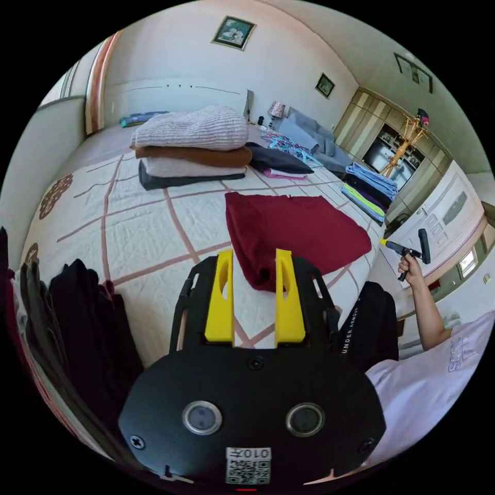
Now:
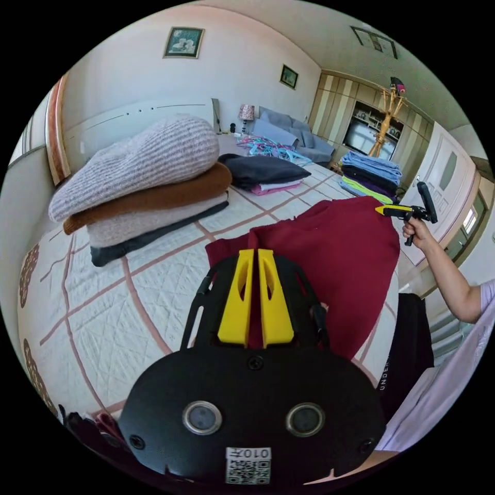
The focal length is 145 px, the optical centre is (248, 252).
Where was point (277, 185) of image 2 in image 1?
[284, 174]
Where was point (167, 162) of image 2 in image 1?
[216, 136]
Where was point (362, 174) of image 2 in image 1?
[361, 183]
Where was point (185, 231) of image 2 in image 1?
[212, 183]
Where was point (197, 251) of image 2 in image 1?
[219, 196]
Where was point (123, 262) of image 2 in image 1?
[164, 191]
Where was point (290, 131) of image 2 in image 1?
[314, 136]
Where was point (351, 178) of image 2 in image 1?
[352, 186]
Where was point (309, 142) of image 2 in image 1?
[329, 150]
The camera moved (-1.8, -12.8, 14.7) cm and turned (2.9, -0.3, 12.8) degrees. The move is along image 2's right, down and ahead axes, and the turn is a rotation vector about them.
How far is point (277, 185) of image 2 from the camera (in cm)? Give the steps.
In image 1: (284, 174)
Lens distortion: too large to triangulate
Depth: about 49.3 cm
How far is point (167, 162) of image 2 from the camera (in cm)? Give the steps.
In image 1: (216, 136)
Lens distortion: too large to triangulate
Depth: about 19.9 cm
